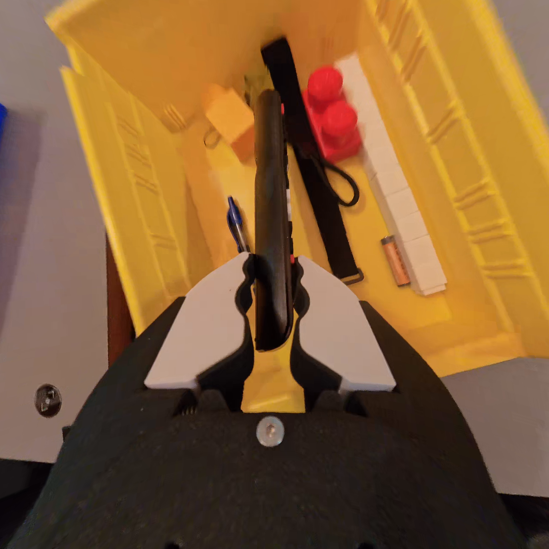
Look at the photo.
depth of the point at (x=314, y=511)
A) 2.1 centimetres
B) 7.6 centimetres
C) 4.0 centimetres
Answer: C) 4.0 centimetres
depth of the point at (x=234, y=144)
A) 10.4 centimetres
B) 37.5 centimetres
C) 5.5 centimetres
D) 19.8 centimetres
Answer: D) 19.8 centimetres
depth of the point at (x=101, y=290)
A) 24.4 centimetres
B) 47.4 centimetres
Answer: A) 24.4 centimetres
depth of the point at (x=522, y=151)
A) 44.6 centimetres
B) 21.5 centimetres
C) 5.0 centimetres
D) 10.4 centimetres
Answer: D) 10.4 centimetres
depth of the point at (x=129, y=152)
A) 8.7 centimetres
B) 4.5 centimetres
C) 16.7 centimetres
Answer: C) 16.7 centimetres
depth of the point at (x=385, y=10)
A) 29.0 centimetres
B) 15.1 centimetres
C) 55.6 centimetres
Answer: B) 15.1 centimetres
